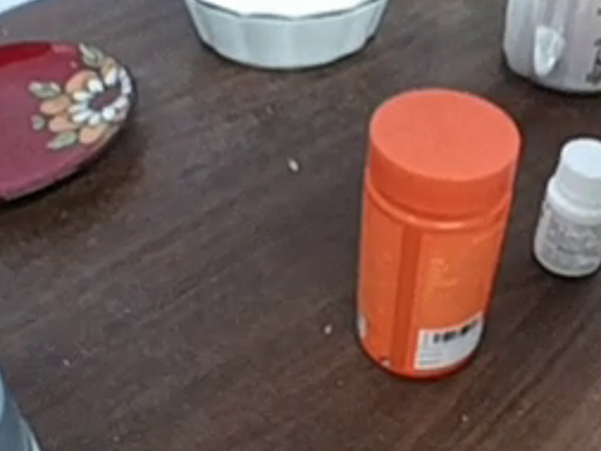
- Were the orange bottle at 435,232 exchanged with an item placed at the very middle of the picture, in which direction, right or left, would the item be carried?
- right
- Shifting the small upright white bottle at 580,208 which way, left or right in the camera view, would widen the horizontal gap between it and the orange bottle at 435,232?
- right
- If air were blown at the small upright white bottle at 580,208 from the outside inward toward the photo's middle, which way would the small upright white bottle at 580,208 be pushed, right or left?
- left
